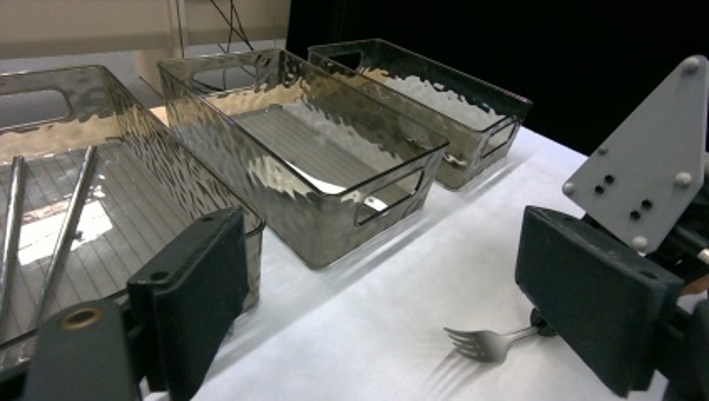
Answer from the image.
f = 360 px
Can you tell how far pixel [674, 246] is from the camera, in mm? A rough figure will do. Say it as you would aloud.
one hundred eighty-three millimetres
How far off is the fork located at [485, 343] from whoever took this picture, in mm? A rough figure will do. Say it as you would aloud.
two hundred forty-seven millimetres
Which is the closer of the two, pixel [412, 338] or pixel [310, 147]?
pixel [412, 338]
Let me know the depth of pixel [243, 360]. (in mm) A rough figure will do. Say it as you would aloud.
two hundred twenty millimetres
Could you estimate how far pixel [226, 129] is from the camera, in mm? A rough figure will do. Say it as you would aloud.
three hundred one millimetres
